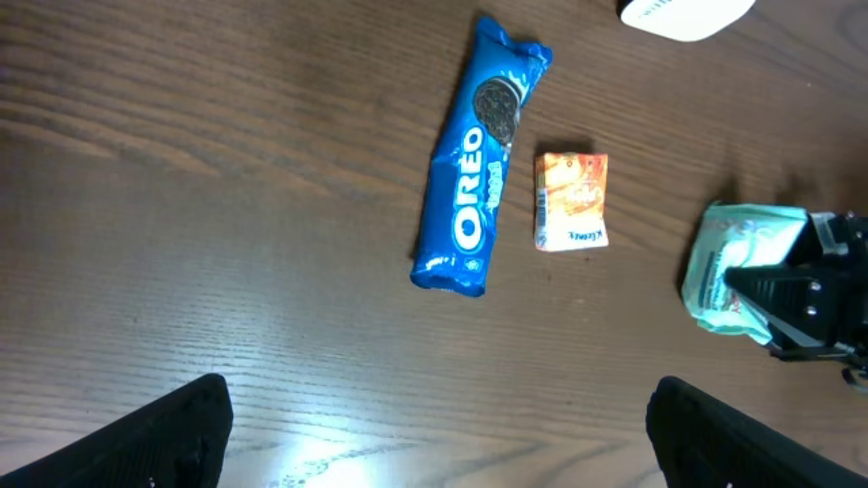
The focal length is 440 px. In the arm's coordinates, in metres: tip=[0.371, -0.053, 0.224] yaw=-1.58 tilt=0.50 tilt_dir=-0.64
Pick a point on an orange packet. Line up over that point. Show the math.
Orange packet: pixel (571, 174)
Going straight down, the gripper lands at: (335, 273)
Gap right in the picture ≈ 0.170 m
Gap up in the picture ≈ 0.075 m
Picture right, in the arm's axes = (cos(yaw), sin(yaw)) = (cos(-1.58), sin(-1.58)) = (-0.009, -1.000)
Picture up, in the arm's axes = (-sin(yaw), cos(yaw)) = (1.000, -0.009)
Move = gap right × picture right + gap up × picture up = 0.170 × (-0.009, -1.000) + 0.075 × (1.000, -0.009) = (0.073, -0.171) m
Goal = tip + move = (0.371, -0.053) + (0.073, -0.171) = (0.444, -0.224) m
Length of the move = √(0.073² + (-0.171)²) = 0.186 m
Already lined up (within 0.02 m)? 0.186 ≥ 0.02, so no
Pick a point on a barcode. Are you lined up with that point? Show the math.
Barcode: pixel (540, 191)
Going straight down, the gripper lands at: (335, 273)
Gap right in the picture ≈ 0.151 m
Gap up in the picture ≈ 0.061 m
Picture right, in the arm's axes = (cos(yaw), sin(yaw)) = (cos(-1.58), sin(-1.58)) = (-0.009, -1.000)
Picture up, in the arm's axes = (-sin(yaw), cos(yaw)) = (1.000, -0.009)
Move = gap right × picture right + gap up × picture up = 0.151 × (-0.009, -1.000) + 0.061 × (1.000, -0.009) = (0.060, -0.152) m
Goal = tip + move = (0.371, -0.053) + (0.060, -0.152) = (0.431, -0.205) m
Length of the move = √(0.060² + (-0.152)²) = 0.163 m
Lined up (within 0.02 m)? 0.163 ≥ 0.02, so no
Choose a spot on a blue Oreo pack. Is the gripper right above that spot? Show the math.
Blue Oreo pack: pixel (510, 63)
Going straight down, the gripper lands at: (335, 273)
Gap right in the picture ≈ 0.119 m
Gap up in the picture ≈ 0.151 m
Picture right, in the arm's axes = (cos(yaw), sin(yaw)) = (cos(-1.58), sin(-1.58)) = (-0.009, -1.000)
Picture up, in the arm's axes = (-sin(yaw), cos(yaw)) = (1.000, -0.009)
Move = gap right × picture right + gap up × picture up = 0.119 × (-0.009, -1.000) + 0.151 × (1.000, -0.009) = (0.150, -0.120) m
Goal = tip + move = (0.371, -0.053) + (0.150, -0.120) = (0.521, -0.173) m
Length of the move = √(0.150² + (-0.120)²) = 0.192 m
Lined up (within 0.02 m)? 0.192 ≥ 0.02, so no
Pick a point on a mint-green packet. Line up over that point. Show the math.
Mint-green packet: pixel (749, 232)
Going straight down, the gripper lands at: (335, 273)
Gap right in the picture ≈ 0.344 m
Gap up in the picture ≈ 0.032 m
Picture right, in the arm's axes = (cos(yaw), sin(yaw)) = (cos(-1.58), sin(-1.58)) = (-0.009, -1.000)
Picture up, in the arm's axes = (-sin(yaw), cos(yaw)) = (1.000, -0.009)
Move = gap right × picture right + gap up × picture up = 0.344 × (-0.009, -1.000) + 0.032 × (1.000, -0.009) = (0.029, -0.344) m
Goal = tip + move = (0.371, -0.053) + (0.029, -0.344) = (0.400, -0.397) m
Length of the move = √(0.029² + (-0.344)²) = 0.345 m
Already lined up (within 0.02 m)? 0.345 ≥ 0.02, so no
